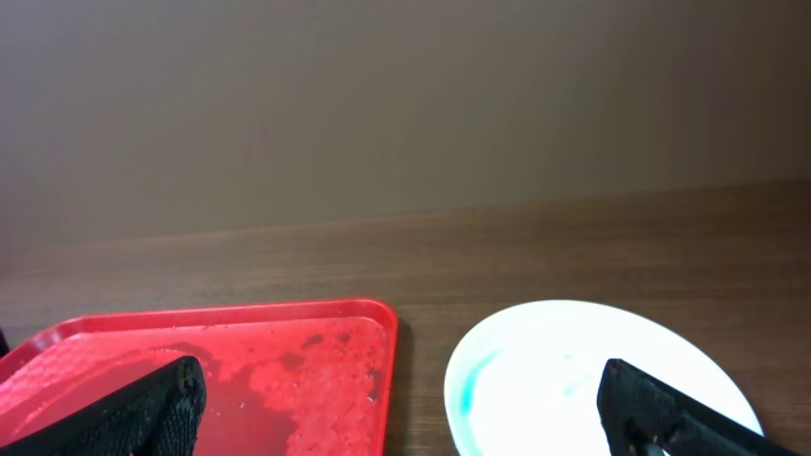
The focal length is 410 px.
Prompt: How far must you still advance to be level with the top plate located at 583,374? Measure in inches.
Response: 6.4 in ahead.

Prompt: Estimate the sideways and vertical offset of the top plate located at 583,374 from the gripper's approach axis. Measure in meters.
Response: You'd move 0.136 m right and 0.158 m down.

